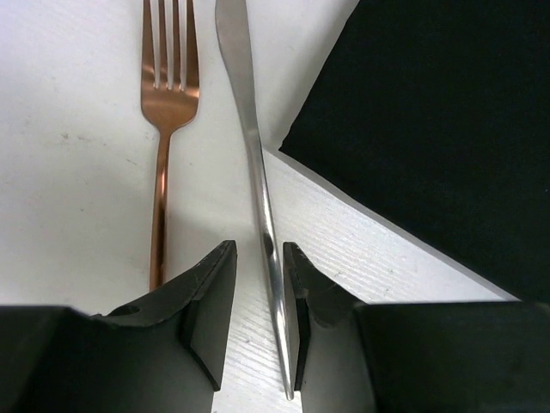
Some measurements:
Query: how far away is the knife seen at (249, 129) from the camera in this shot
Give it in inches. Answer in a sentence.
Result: The camera is 6.4 inches from the knife seen at (249, 129).
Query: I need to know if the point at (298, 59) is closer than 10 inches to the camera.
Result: Yes
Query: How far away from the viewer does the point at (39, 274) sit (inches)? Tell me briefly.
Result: 6.4 inches, roughly.
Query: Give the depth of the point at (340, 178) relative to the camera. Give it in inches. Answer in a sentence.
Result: The point at (340, 178) sits about 6.3 inches away.
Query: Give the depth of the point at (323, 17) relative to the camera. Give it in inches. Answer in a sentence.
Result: Its depth is about 6.3 inches.
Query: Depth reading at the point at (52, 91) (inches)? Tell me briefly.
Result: Roughly 6.0 inches.
